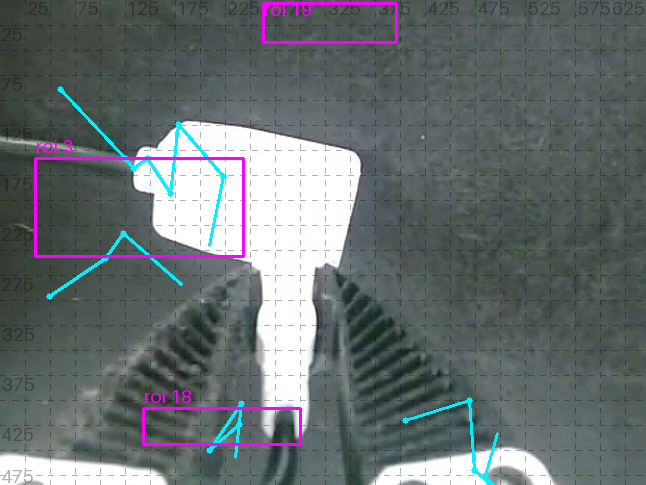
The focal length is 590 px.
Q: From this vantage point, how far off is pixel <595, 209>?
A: Roughly 6.3 in.
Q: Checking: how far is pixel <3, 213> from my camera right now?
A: Roughly 6.9 in.
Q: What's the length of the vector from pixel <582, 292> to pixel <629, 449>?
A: Roughly 2.8 in.
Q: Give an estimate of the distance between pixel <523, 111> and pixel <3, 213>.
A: Roughly 5.9 in.
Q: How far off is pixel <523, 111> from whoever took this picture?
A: Roughly 5.8 in.
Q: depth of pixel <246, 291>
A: Roughly 4.8 in.
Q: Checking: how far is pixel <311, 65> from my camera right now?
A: Roughly 5.8 in.
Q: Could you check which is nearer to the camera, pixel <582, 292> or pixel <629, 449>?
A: Pixel <582, 292>.
